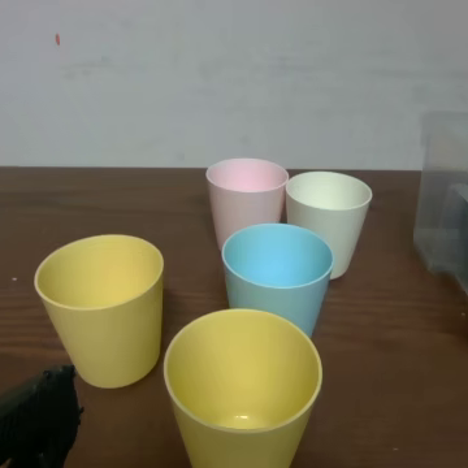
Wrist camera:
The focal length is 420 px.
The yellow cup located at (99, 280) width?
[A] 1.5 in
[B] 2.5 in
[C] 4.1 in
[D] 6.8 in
B
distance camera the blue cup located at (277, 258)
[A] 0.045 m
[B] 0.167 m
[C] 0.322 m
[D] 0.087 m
C
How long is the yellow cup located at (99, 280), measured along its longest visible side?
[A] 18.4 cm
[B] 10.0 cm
B
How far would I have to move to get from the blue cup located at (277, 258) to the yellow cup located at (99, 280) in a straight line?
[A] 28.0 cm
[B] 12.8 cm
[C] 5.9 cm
B
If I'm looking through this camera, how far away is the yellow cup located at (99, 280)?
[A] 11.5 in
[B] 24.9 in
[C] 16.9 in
A
